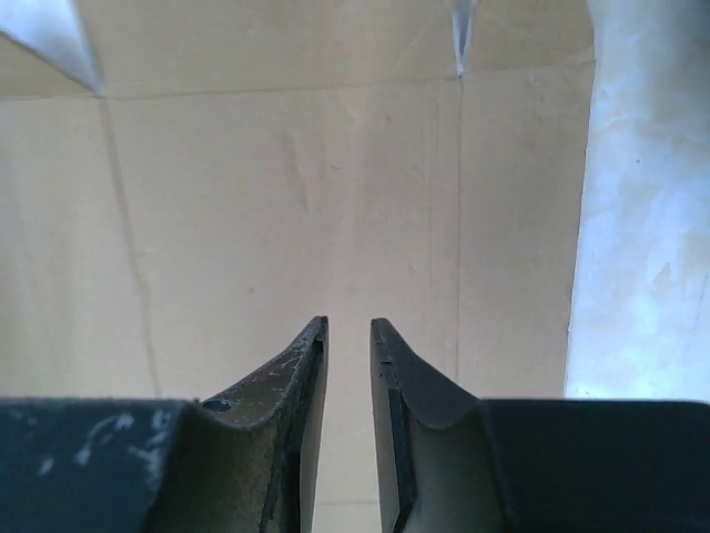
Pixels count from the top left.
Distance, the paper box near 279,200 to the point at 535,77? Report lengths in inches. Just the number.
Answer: 5.6
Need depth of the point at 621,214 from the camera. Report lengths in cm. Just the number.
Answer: 22.8
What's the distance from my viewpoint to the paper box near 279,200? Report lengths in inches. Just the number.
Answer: 9.1
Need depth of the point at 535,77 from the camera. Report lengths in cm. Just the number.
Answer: 21.1
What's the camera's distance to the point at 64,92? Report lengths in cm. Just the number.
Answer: 21.8
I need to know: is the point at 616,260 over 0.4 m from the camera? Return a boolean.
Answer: false
